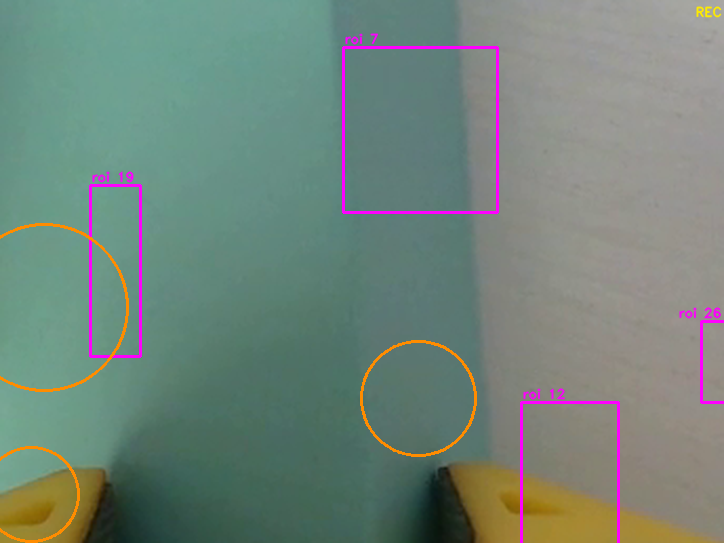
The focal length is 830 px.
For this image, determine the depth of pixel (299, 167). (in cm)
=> About 8.4 cm.
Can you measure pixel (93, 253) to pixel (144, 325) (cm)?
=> approx 1.1 cm
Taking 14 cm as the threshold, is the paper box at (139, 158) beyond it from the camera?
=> No
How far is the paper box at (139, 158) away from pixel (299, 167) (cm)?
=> roughly 2.1 cm
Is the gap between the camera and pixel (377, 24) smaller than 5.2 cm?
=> No
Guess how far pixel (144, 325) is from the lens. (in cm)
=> I'd say 9.3 cm.
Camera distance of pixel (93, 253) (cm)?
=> Roughly 9.5 cm from the viewpoint.
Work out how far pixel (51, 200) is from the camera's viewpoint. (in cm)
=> Approximately 9.8 cm.
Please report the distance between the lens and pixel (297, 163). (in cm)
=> Looks like 8.4 cm.
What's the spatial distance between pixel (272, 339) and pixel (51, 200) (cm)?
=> The distance is about 3.5 cm.
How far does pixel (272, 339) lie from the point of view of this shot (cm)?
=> Roughly 8.6 cm from the viewpoint.
